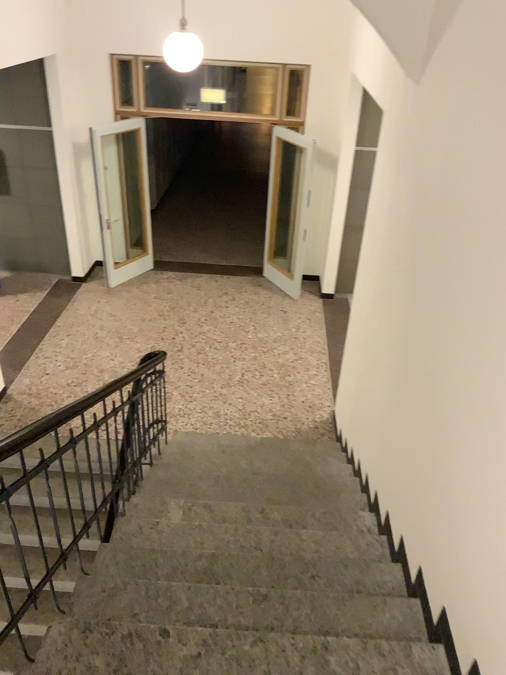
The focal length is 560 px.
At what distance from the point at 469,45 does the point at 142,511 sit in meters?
2.98

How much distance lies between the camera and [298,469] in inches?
169

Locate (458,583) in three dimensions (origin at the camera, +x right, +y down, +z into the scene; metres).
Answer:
(0.76, 0.93, 2.07)

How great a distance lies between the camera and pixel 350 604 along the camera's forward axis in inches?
96.3

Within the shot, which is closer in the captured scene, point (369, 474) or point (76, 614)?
point (76, 614)

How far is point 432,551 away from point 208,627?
3.22ft

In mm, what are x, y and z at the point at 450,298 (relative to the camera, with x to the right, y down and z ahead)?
(843, -137, 2385)

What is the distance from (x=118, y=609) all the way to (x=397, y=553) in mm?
1444

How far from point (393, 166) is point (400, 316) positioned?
1.10 metres

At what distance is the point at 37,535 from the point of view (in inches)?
90.5

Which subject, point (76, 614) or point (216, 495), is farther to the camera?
point (216, 495)

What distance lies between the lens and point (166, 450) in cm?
457

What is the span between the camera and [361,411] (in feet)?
13.6

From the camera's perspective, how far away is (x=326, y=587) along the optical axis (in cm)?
258

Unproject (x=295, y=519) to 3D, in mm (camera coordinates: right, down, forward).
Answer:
(259, 1135, 3375)

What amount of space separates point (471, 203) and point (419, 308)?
0.76 m

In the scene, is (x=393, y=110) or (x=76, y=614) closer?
(x=76, y=614)

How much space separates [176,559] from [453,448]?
1.48 meters

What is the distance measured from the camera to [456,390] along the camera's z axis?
224 cm

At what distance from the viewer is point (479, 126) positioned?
2145 millimetres

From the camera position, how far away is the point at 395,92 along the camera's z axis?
3594 millimetres
